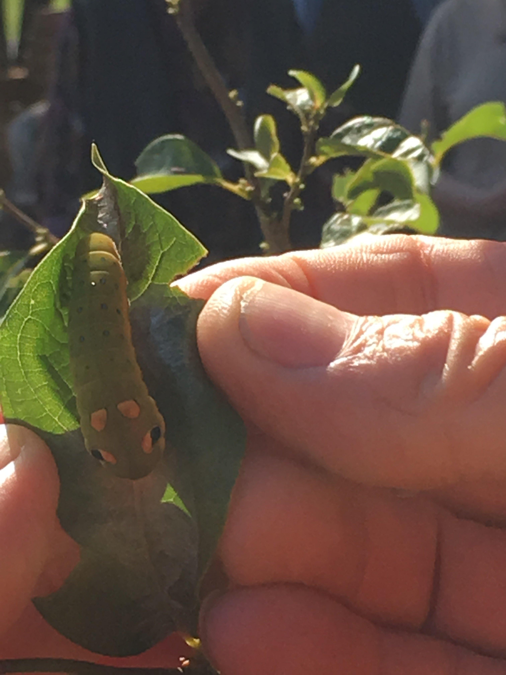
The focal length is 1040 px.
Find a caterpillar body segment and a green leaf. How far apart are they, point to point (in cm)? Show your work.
Caterpillar body segment: pixel (109, 366), depth ≈ 14.6 cm
Green leaf: pixel (143, 506), depth ≈ 15.4 cm
Offset across the image ≈ 2.1 cm
Depth offset = 15.4 − 14.6 = 0.8 cm
Total distance = √(offset across the image² + depth offset²) = √(2.1² + 0.8²) = 2.2 cm
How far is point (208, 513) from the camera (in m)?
0.15
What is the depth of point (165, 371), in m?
0.16
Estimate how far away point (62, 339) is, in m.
0.15
